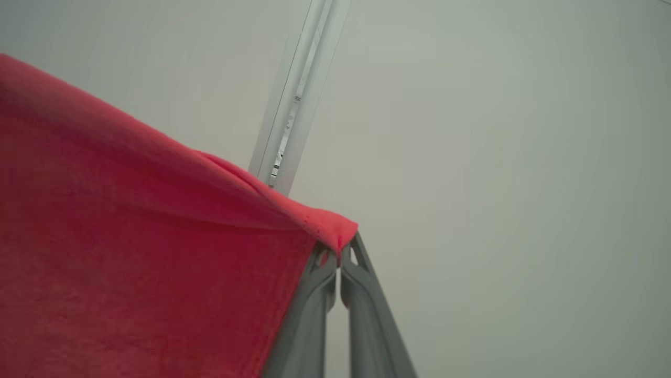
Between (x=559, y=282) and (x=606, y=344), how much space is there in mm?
126

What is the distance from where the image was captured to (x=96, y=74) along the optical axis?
471mm

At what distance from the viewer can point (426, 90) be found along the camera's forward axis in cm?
40.3

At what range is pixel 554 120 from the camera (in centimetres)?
37.7

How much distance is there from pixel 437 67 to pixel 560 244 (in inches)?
13.02

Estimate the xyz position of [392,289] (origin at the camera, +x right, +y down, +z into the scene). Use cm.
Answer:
(9.3, 13.0, 42.9)

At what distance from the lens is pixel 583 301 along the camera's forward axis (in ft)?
1.266

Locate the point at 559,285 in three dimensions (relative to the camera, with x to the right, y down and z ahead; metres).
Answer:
(0.346, 0.116, 0.390)

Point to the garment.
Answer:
[130,237]

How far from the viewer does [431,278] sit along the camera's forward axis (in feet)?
1.374

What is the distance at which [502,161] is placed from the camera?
1.289ft

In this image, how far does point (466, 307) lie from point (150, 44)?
712 millimetres

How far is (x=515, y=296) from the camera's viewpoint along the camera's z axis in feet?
1.316

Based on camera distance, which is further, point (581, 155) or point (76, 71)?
point (76, 71)

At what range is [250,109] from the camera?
1.453 ft

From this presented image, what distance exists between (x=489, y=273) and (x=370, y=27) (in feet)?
1.414

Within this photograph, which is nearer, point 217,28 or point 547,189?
point 547,189
